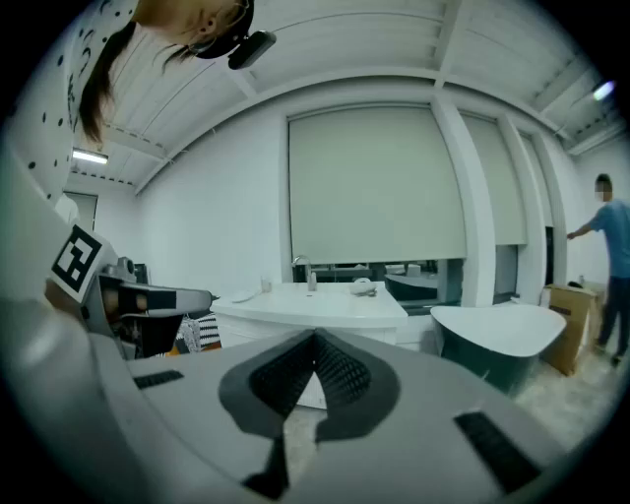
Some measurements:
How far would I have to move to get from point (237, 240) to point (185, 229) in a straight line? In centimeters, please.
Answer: 91
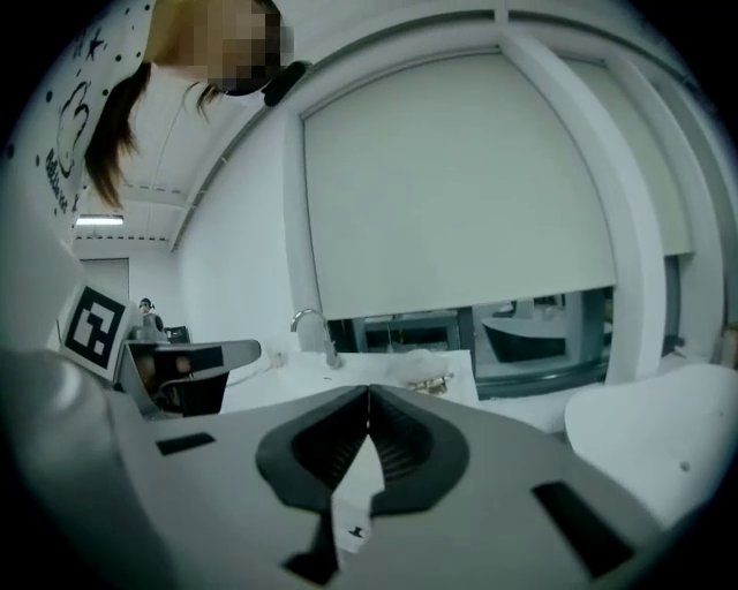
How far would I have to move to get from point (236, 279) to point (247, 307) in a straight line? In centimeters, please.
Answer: 23
